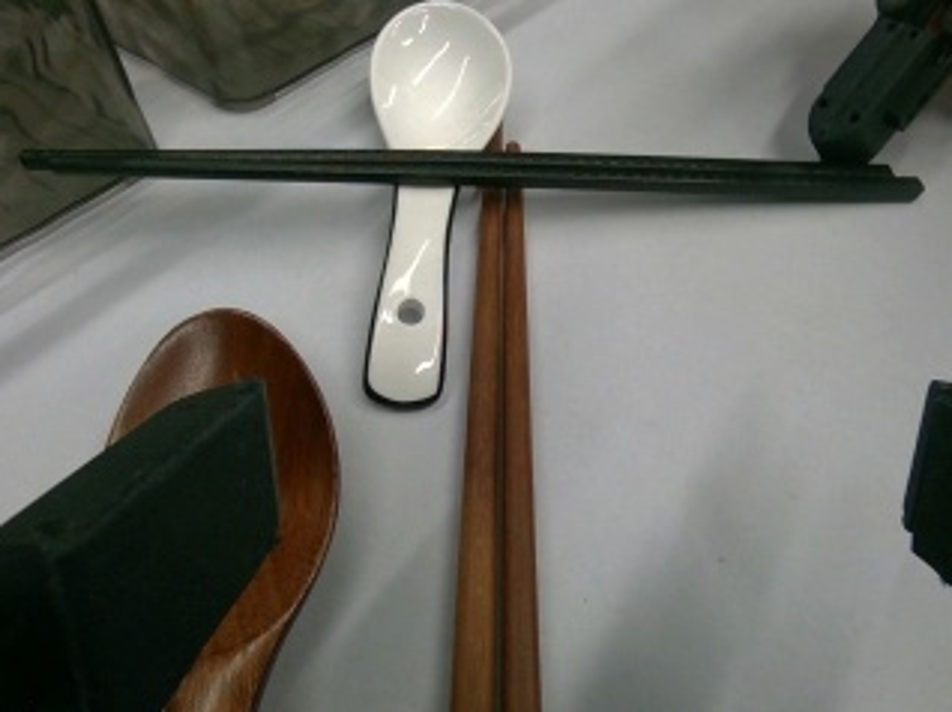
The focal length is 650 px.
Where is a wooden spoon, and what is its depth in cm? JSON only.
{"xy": [223, 348], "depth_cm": 12.9}
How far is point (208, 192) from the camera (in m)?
0.178
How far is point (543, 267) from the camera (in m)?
0.174
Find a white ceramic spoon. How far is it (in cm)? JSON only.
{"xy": [441, 58], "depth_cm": 19.9}
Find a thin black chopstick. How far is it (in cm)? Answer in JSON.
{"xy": [767, 180], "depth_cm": 19.2}
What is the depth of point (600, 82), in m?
0.229
